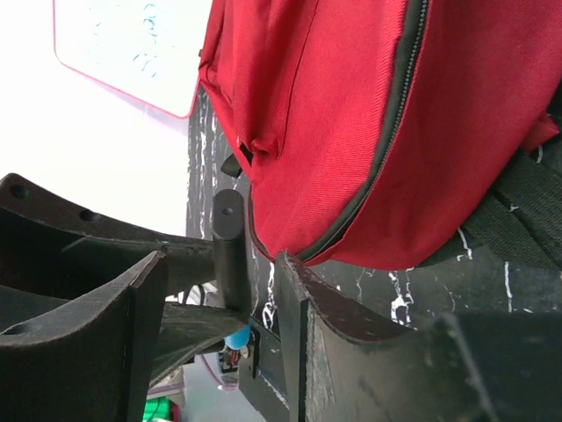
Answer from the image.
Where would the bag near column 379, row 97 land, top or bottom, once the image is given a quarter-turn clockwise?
Bottom
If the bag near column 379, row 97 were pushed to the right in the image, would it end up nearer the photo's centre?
No
